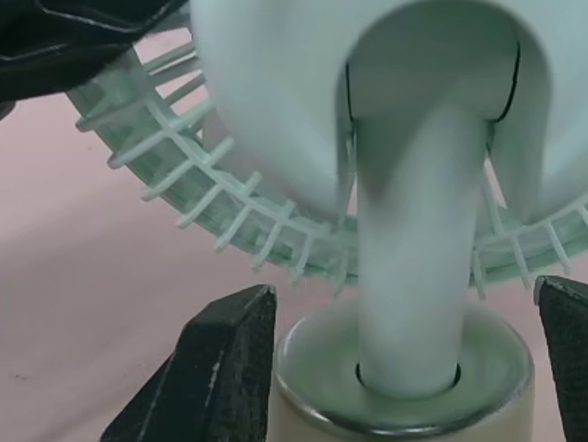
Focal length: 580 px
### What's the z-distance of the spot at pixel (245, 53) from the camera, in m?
About 0.060 m.

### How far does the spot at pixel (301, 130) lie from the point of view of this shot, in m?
About 0.064 m.

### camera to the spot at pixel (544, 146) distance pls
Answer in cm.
About 6.2 cm.

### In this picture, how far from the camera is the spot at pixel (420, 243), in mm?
About 81 mm.

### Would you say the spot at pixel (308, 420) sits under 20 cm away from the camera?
Yep.

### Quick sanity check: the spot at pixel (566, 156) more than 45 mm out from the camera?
Yep.

